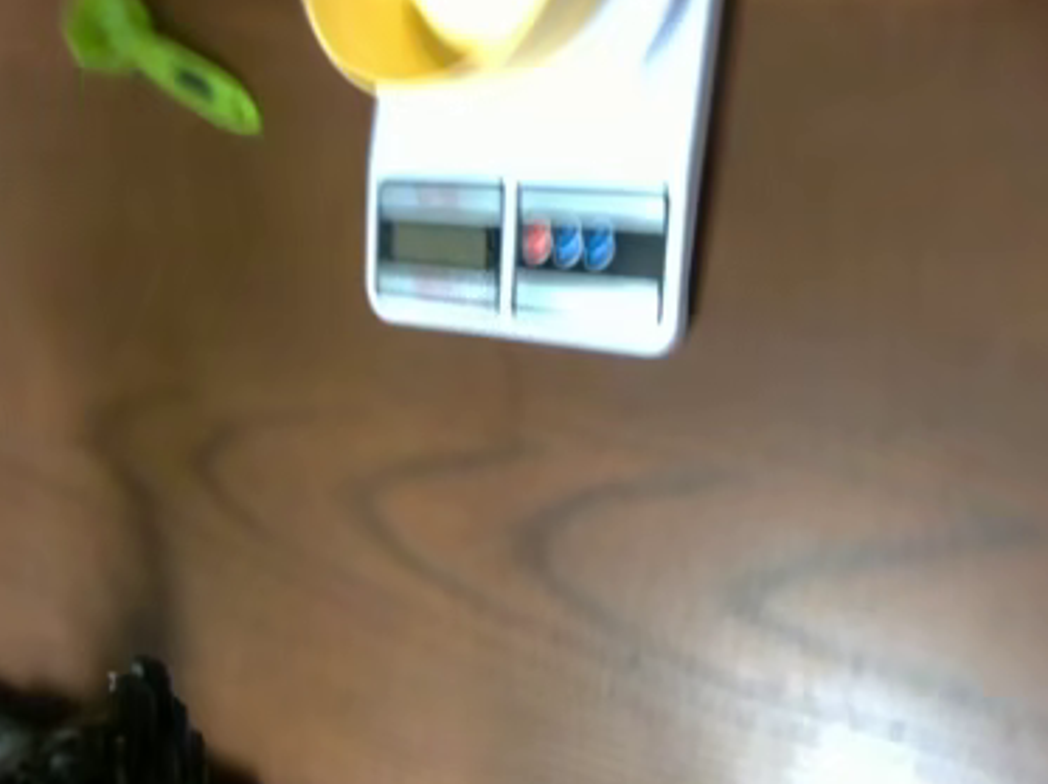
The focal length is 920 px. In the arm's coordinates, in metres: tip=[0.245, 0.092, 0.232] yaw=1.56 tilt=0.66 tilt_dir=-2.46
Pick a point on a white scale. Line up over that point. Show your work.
White scale: at (532, 164)
Spot straight below the gripper: (934, 534)
Gap right in the picture ≈ -0.147 m
Gap up in the picture ≈ 0.141 m
Picture right, in the arm's axes = (cos(yaw), sin(yaw)) = (cos(1.56), sin(1.56)) = (0.011, 1.000)
Picture up, in the arm's axes = (-sin(yaw), cos(yaw)) = (-1.000, 0.011)
Move = gap right × picture right + gap up × picture up = -0.147 × (0.011, 1.000) + 0.141 × (-1.000, 0.011) = (-0.143, -0.145) m
New position = tip + move = (0.245, 0.092) + (-0.143, -0.145) = (0.102, -0.053) m
Length of the move = √((-0.143)² + (-0.145)²) = 0.204 m
Already lined up (within 0.02 m)? 0.204 ≥ 0.02, so no
